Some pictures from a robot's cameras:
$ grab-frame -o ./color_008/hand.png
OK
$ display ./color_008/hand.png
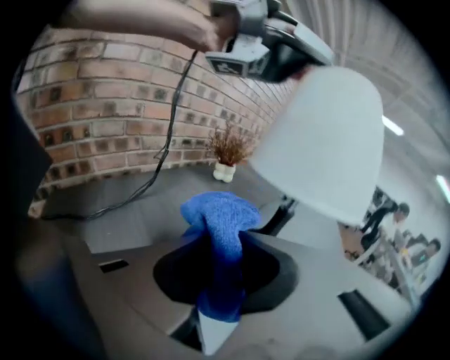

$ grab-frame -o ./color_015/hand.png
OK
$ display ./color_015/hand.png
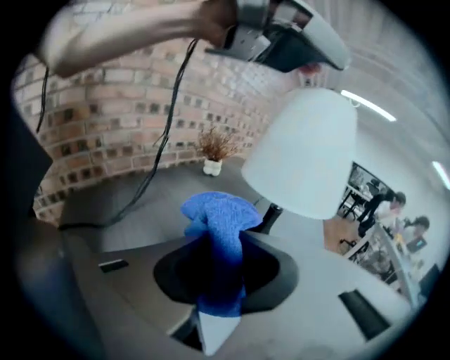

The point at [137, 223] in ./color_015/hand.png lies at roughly 9 in from the camera.
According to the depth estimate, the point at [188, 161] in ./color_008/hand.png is 21 in from the camera.
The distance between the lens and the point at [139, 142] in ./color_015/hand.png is 16 in.
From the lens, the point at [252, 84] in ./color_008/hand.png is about 21 in away.
